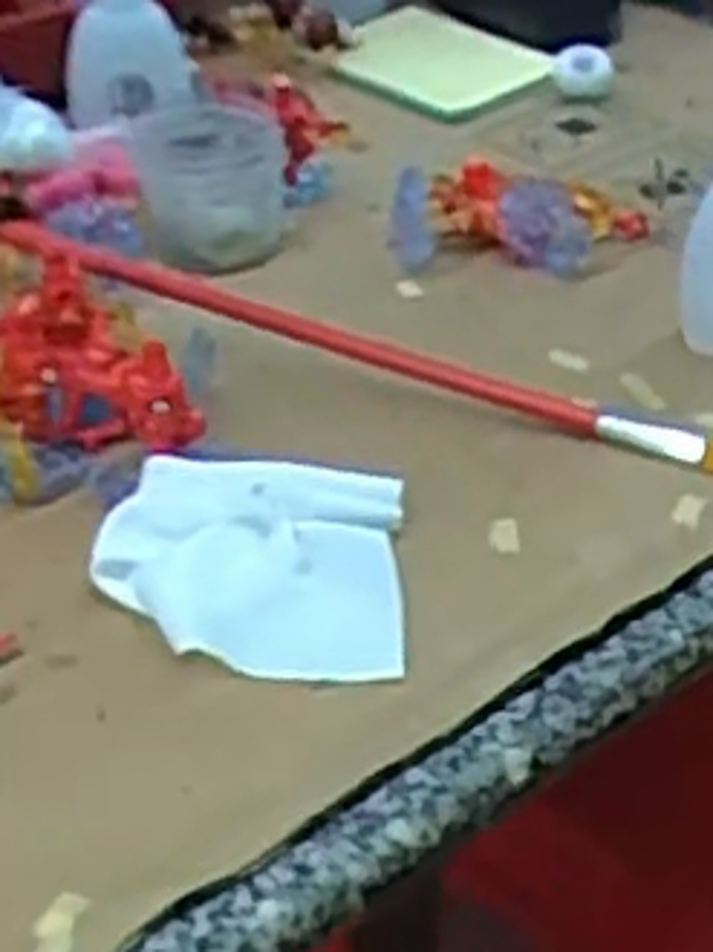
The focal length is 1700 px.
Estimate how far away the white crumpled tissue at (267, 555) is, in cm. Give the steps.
Edge pixels: (88, 569), (399, 569)
True span: about 8.5 cm
Apparent span = 399 - 88 = 311 px
Distance = focal length * true span / apparent span = 1700 * 8.5 / 311 = 46.5 cm
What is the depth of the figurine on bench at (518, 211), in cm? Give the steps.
Edge pixels: (389, 217), (649, 224)
True span: about 9.3 cm
Apparent span = sqrt((649 - 389)^2 + (224 - 217)^2) = 260 px
Distance = focal length * true span / apparent span = 1700 * 9.3 / 260 = 60.8 cm
